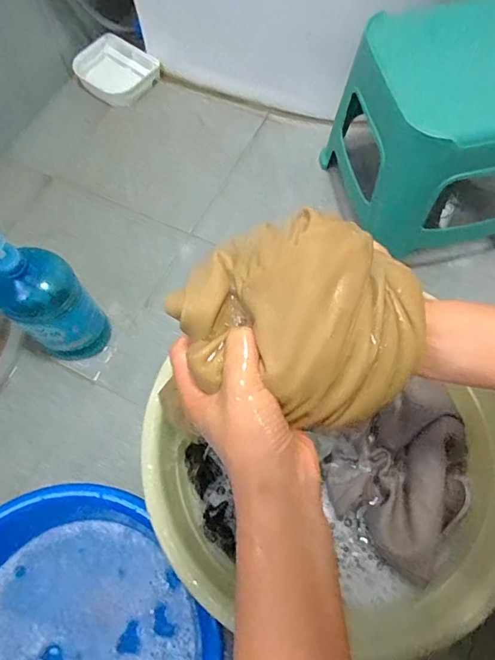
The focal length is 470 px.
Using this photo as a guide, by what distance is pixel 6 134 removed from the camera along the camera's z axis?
0.84 m

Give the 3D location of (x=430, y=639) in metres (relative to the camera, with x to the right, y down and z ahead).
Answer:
(0.165, 0.279, 0.420)

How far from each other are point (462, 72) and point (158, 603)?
28.65 inches

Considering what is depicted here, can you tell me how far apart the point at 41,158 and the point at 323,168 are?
0.51 meters

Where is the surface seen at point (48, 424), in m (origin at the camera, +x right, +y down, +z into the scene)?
(-0.288, 0.137, 0.675)

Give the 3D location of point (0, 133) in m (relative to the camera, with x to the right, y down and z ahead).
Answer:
(-0.442, -0.351, 0.831)

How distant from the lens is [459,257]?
0.75 m

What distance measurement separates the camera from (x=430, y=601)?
445mm

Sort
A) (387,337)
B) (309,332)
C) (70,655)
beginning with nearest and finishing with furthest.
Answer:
1. (309,332)
2. (387,337)
3. (70,655)

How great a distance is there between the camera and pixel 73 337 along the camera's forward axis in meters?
0.64

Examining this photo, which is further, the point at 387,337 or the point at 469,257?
the point at 469,257

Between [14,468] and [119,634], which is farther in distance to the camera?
[14,468]

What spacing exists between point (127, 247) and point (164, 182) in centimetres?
14.6

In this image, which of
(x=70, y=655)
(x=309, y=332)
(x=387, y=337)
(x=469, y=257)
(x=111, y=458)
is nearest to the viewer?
(x=309, y=332)

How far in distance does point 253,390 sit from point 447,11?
58.7cm

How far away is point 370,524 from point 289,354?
35.4cm

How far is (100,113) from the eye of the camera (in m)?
0.88

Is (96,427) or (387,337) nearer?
(387,337)

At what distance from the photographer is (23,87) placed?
84.5cm

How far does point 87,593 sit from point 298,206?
65.3 centimetres

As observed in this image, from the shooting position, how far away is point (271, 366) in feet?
0.88

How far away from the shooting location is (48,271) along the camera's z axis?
57.7 centimetres

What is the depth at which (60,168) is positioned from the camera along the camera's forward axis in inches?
33.35
